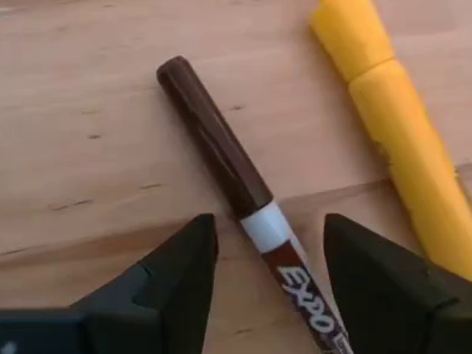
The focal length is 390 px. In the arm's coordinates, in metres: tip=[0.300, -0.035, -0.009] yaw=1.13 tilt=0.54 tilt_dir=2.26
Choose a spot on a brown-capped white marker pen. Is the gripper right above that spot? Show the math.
Brown-capped white marker pen: pixel (251, 207)
Going straight down, the gripper lands at: (272, 234)
Offset right in the picture ~ -0.007 m
Offset up in the picture ~ 0.008 m
Picture right, in the arm's axes = (cos(yaw), sin(yaw)) = (cos(1.13), sin(1.13)) = (0.427, 0.904)
Picture up, in the arm's axes = (-sin(yaw), cos(yaw)) = (-0.904, 0.427)
Move = offset right * picture right + offset up * picture up = -0.007 * (0.427, 0.904) + 0.008 * (-0.904, 0.427) = (-0.010, -0.003) m
New position = tip + move = (0.300, -0.035) + (-0.010, -0.003) = (0.290, -0.038) m
Length of the move = sqrt((-0.010)**2 + (-0.003)**2) = 0.010 m
Lined up (within 0.02 m)? 0.010 < 0.02, so yes
